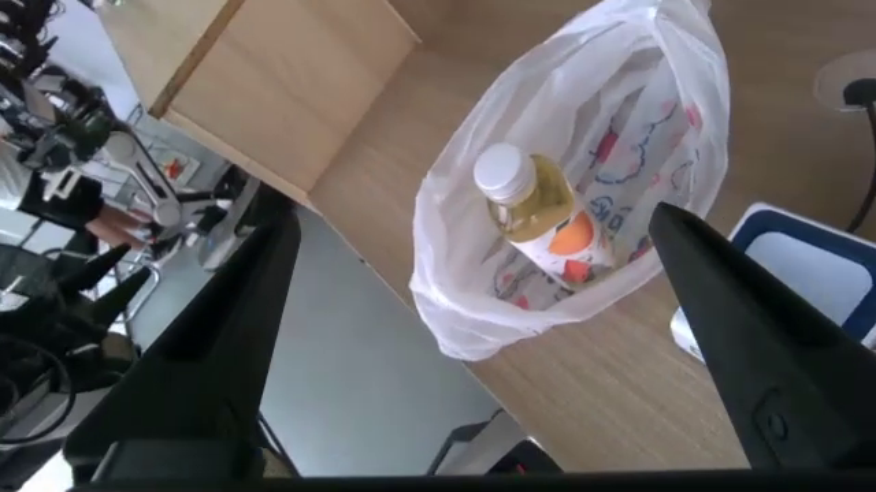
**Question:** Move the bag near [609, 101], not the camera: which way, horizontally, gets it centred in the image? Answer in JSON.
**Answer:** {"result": "left"}

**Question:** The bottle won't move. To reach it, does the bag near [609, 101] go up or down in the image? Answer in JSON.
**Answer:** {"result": "down"}

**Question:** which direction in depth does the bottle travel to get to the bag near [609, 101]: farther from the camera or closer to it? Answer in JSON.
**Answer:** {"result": "farther"}

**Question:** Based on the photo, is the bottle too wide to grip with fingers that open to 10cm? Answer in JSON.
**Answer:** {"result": false}

